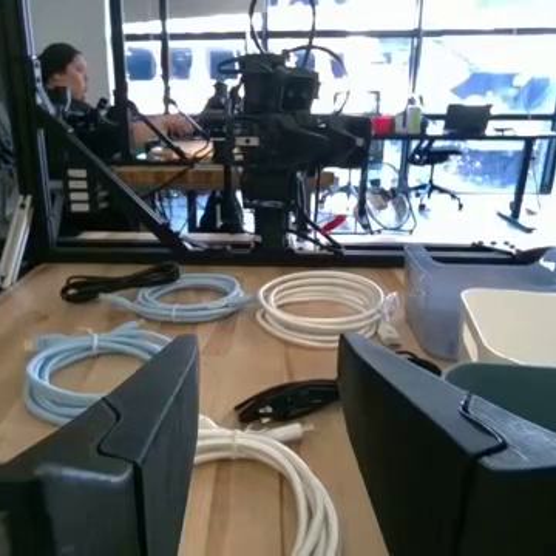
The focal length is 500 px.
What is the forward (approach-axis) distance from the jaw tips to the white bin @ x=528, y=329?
Something like 29.9 cm.

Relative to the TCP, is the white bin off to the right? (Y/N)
Y.

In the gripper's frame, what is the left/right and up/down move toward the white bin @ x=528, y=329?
It's 25.0 cm to the right and 14.3 cm down.

